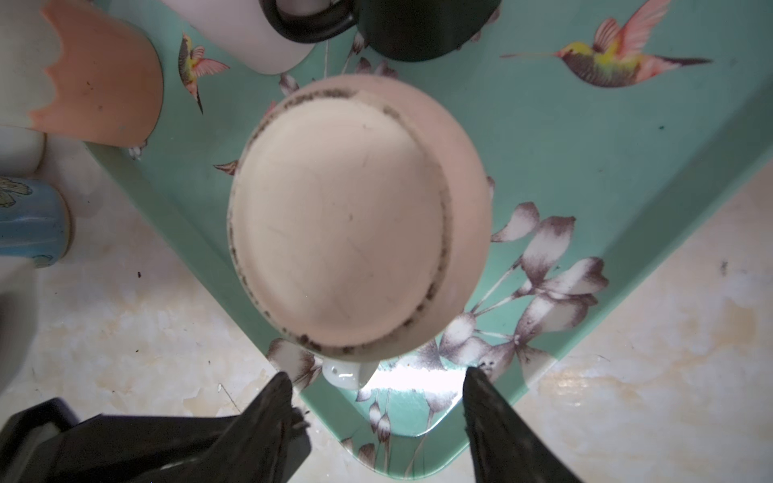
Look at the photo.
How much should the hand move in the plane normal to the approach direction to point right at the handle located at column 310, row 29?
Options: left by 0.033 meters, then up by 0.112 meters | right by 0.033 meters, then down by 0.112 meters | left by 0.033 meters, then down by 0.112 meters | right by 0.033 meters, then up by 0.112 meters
left by 0.033 meters, then up by 0.112 meters
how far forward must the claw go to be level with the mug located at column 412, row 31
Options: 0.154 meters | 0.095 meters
0.095 meters
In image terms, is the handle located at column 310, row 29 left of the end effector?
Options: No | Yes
Yes
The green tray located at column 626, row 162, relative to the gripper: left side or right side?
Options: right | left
right
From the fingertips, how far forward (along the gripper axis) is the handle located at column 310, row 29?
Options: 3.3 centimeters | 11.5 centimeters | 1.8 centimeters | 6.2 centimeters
11.5 centimeters
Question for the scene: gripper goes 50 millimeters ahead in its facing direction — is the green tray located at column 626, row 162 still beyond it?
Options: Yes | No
Yes
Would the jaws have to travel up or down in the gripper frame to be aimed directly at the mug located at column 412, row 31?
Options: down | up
up
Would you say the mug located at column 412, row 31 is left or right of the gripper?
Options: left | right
right
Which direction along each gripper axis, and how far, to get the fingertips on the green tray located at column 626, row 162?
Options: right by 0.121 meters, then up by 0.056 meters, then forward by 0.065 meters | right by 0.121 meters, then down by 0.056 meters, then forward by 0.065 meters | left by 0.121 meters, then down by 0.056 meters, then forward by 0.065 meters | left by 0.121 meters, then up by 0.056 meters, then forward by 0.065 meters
right by 0.121 meters, then up by 0.056 meters, then forward by 0.065 meters
